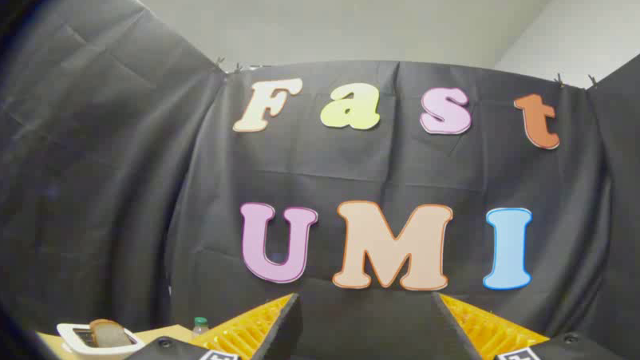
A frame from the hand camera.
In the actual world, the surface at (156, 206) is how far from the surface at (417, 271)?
98.1 cm
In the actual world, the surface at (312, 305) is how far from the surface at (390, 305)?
24.4 cm
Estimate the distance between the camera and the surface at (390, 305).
67.9 cm
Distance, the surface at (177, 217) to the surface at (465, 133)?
114.6 cm
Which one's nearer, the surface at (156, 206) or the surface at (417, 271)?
the surface at (417, 271)
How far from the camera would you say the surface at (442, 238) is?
70.2 cm
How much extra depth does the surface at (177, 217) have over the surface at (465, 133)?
15.0 cm
